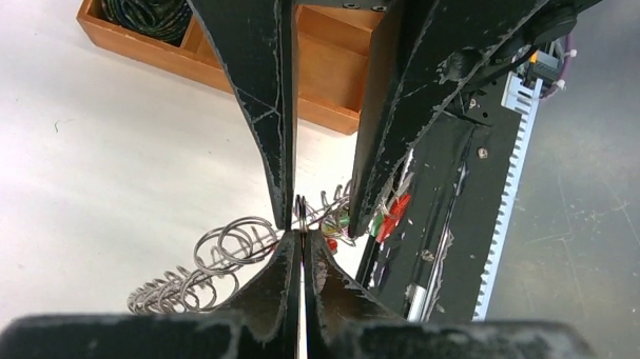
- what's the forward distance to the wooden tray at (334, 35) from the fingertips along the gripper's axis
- 28.7 cm.
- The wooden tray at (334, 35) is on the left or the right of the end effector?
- Right.
